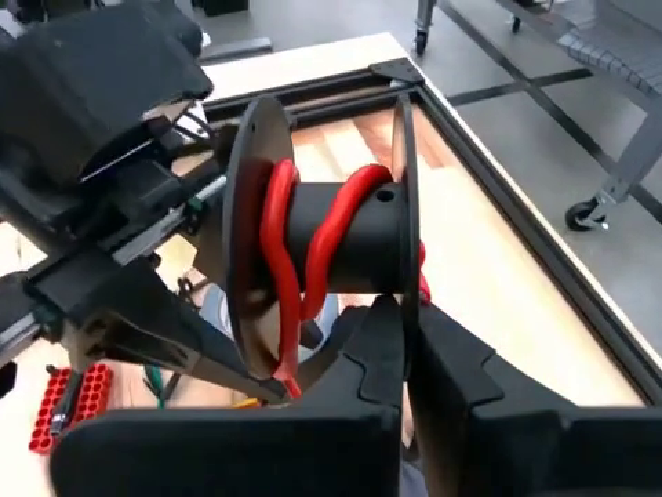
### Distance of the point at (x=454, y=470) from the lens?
It's roughly 2.6 in from the lens.

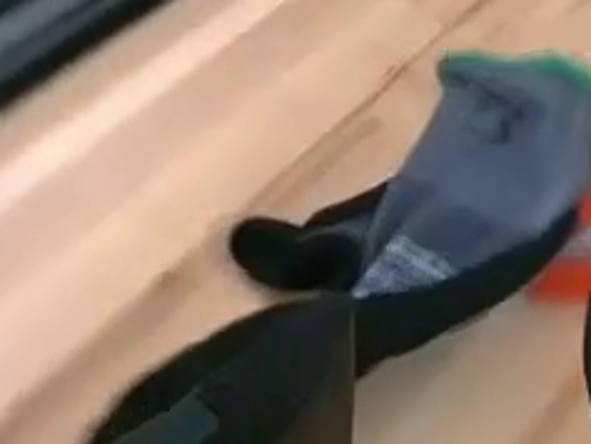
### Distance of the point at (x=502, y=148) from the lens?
It's roughly 12.0 in from the lens.

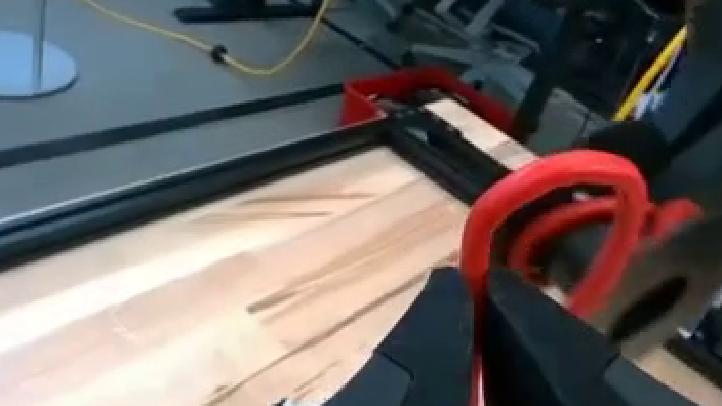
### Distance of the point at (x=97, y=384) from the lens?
It's roughly 14.2 in from the lens.

